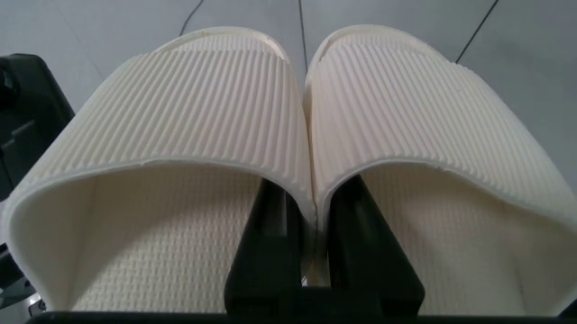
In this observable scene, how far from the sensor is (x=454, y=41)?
11.87 inches

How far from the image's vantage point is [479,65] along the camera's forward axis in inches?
11.56

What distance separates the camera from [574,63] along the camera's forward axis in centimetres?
22.5

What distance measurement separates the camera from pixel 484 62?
287mm
